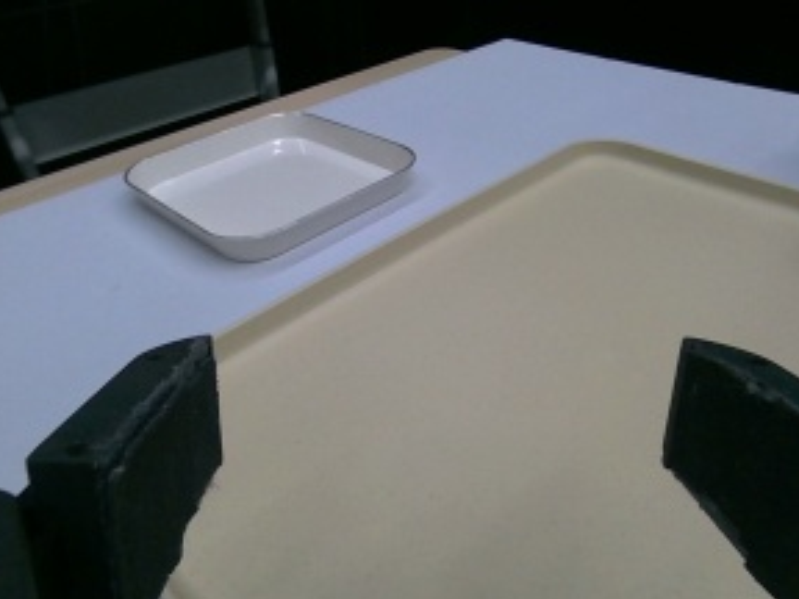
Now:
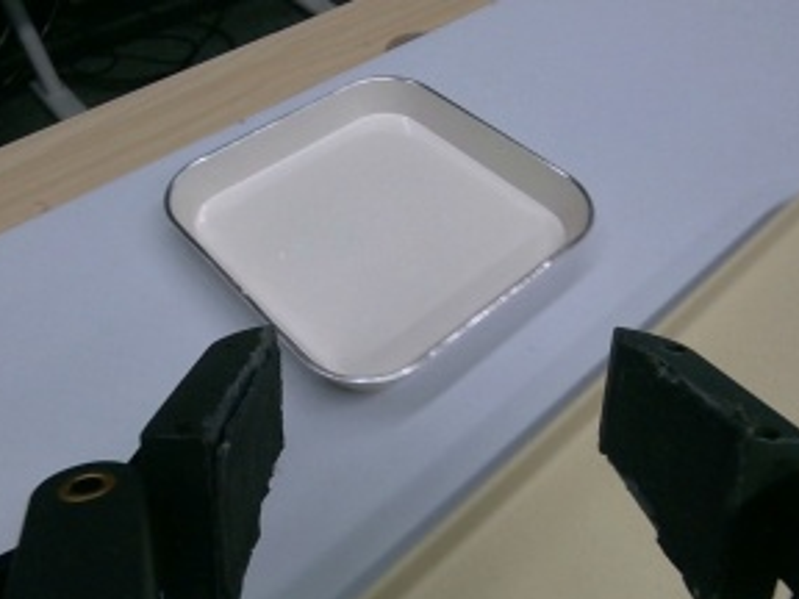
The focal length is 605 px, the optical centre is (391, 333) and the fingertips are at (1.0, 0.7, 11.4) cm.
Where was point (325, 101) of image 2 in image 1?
[241, 128]
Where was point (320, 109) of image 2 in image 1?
[237, 133]
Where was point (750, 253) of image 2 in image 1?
[522, 176]
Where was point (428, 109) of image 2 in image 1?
[314, 130]
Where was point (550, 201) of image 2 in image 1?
[389, 164]
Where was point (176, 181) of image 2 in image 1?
[131, 169]
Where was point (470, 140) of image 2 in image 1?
[339, 141]
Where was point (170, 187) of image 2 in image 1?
[128, 171]
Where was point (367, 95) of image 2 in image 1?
[272, 127]
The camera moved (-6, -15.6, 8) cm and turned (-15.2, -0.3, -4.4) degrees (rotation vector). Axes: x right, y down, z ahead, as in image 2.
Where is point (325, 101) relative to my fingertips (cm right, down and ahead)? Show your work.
Same point in image 1: (241, 128)
Lens distortion: small
Without the rotation = (241, 128) rotated by (15.2, 0.3, 4.4) degrees = (248, -87)
Shift in y = -87 − 101 = -188 px
Pixels from centre = -87 − 333 = -420 px
Depth = (focal length × move down − pixels from centre × move ahead) ÷ shift = (605 × (-15.6) − (-420) × 8) ÷ (-188) = (-9438 − (-3360)) ÷ (-188) = -6078 ÷ (-188) = 32.3 cm
Right of the camera = (x − centre x) × depth ÷ focal length = (325 − 391) × 32.3 ÷ 605 = -3.5 cm
Down from the camera = (y − centre y) × depth ÷ focal length = (101 − 333) × 32.3 ÷ 605 = -12.4 cm
Offset = (right, down, depth) − fingertips = (-3.5, -12.4, 32.3) − (1.0, 0.7, 11.4) = (-4.5, -13.1, 20.9) cm
Would the fingertips close on that exact spot? no
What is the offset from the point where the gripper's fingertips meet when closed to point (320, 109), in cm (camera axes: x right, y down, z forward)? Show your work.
Same point in image 1: (237, 133)
Lens distortion: small
Without the rotation = (237, 133) rotated by (15.2, 0.3, 4.4) degrees = (244, -80)
Shift in y = -80 − 109 = -189 px
Pixels from centre = -80 − 333 = -413 px
Depth = (focal length × move down − pixels from centre × move ahead) ÷ shift = (605 × (-15.6) − (-413) × 8) ÷ (-189) = (-9438 − (-3304)) ÷ (-189) = -6134 ÷ (-189) = 32.5 cm
Right of the camera = (x − centre x) × depth ÷ focal length = (320 − 391) × 32.5 ÷ 605 = -3.8 cm
Down from the camera = (y − centre y) × depth ÷ focal length = (109 − 333) × 32.5 ÷ 605 = -12.0 cm
Offset = (right, down, depth) − fingertips = (-3.8, -12.0, 32.5) − (1.0, 0.7, 11.4) = (-4.8, -12.7, 21.1) cm
Would the fingertips close on that exact spot? no
